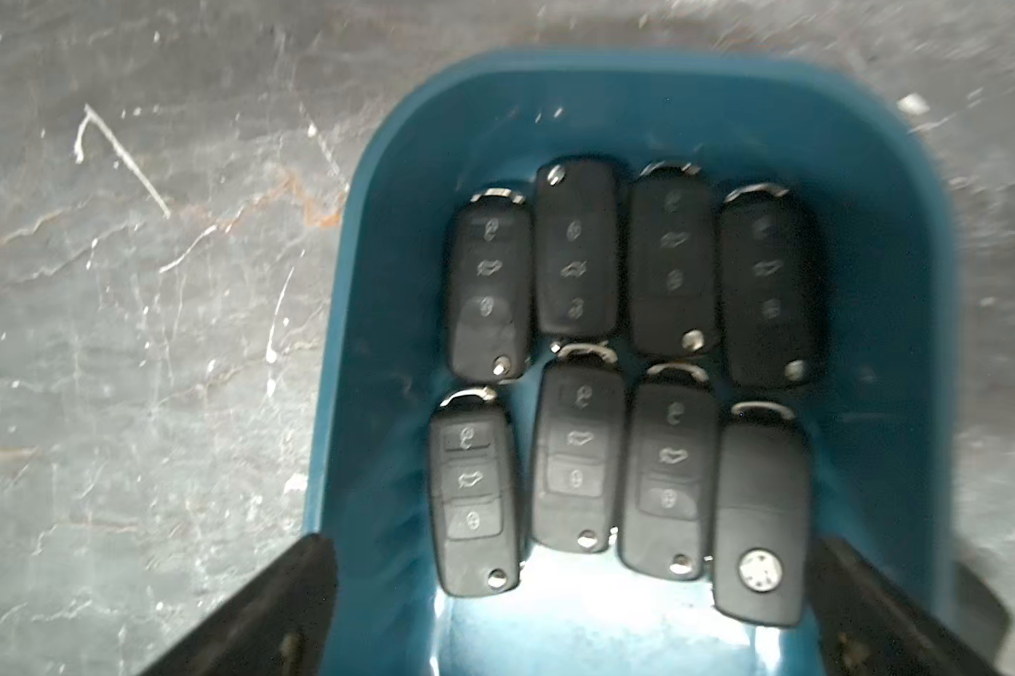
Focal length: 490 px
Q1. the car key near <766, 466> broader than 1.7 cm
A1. Yes

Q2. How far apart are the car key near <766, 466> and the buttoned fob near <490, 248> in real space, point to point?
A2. That's roughly 12.1 cm.

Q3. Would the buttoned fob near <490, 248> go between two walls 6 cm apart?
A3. Yes

